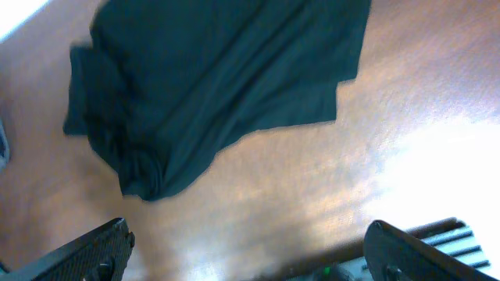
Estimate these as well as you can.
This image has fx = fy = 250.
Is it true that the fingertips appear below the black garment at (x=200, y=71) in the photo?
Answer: Yes.
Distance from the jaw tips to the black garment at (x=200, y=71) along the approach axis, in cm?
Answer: Close to 39.5 cm.
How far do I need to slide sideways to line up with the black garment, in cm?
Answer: For the black garment: 8.8 cm to the left.
